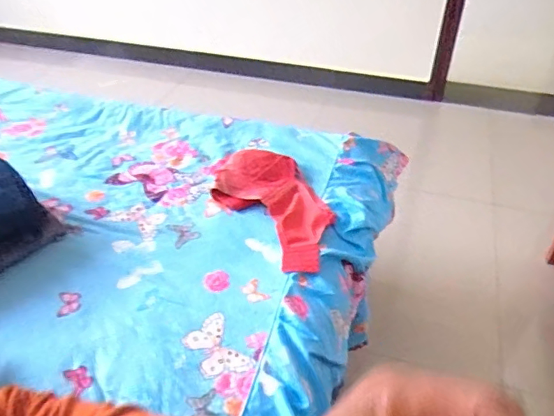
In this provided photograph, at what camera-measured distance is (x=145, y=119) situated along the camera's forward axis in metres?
1.451

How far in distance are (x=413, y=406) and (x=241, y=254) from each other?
31.79 inches

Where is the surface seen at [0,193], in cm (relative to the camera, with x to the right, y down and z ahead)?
(-57.4, -3.1, 103.6)

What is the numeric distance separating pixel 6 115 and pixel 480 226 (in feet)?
6.248

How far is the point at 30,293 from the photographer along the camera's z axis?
960 mm

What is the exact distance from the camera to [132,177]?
48.84 inches

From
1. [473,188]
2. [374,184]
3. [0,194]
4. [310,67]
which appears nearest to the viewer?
[0,194]

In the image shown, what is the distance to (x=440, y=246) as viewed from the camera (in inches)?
90.20

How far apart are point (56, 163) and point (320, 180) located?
0.717 m

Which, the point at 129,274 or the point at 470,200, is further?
the point at 470,200

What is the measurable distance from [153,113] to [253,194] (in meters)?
0.529

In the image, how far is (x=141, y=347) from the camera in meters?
0.842

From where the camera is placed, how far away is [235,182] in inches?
44.09

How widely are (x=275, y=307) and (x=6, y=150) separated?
967 millimetres

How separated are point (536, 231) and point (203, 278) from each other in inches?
66.71

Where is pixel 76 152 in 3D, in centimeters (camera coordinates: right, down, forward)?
(-54.4, -15.1, 134.8)

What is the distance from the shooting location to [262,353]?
31.86 inches

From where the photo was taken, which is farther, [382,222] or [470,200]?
[470,200]

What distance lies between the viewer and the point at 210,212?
3.601ft

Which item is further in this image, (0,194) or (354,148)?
(354,148)

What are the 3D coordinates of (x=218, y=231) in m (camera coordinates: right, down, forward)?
(-0.123, 0.049, 1.052)

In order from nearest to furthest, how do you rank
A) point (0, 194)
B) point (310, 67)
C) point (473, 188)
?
point (0, 194) → point (473, 188) → point (310, 67)

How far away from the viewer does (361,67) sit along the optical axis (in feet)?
8.823
